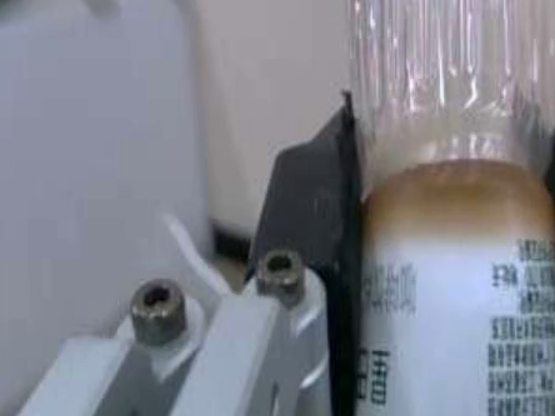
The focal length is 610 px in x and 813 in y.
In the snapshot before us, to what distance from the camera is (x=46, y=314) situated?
96.5cm

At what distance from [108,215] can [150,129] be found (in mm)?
126

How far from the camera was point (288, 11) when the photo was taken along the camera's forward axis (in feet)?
3.071

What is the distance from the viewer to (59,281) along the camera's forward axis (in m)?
0.972

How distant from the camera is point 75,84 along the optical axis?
0.939m

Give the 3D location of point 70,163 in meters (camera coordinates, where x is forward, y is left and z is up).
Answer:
(0.952, 0.292, 0.052)

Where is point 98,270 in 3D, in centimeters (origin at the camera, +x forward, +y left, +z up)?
(102.4, 27.1, -7.0)

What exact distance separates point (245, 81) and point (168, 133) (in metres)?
0.157

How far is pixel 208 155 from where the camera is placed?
1149mm

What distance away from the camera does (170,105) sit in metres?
1.089

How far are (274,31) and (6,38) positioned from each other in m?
0.361

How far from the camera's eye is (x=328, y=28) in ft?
2.955

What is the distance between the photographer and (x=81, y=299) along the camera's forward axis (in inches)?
39.80

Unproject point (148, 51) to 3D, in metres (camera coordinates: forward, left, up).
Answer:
(1.034, 0.204, 0.193)

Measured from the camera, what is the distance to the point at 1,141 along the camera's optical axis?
0.866 meters

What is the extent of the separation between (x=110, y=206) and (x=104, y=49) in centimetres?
18.6
